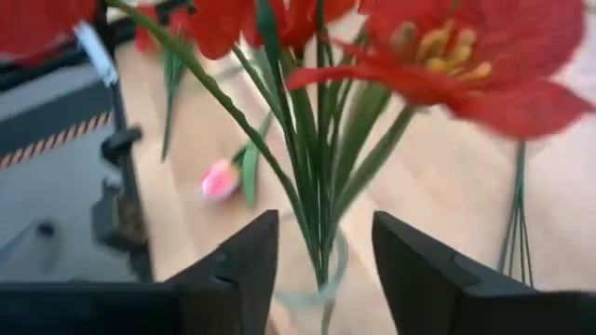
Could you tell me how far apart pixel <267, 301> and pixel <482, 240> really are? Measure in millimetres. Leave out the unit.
253
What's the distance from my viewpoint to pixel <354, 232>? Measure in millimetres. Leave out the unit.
292
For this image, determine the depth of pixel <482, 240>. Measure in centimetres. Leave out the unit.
26.9
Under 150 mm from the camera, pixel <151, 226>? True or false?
false
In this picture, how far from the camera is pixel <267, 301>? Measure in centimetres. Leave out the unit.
8.7
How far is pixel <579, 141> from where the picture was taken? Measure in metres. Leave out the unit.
0.307
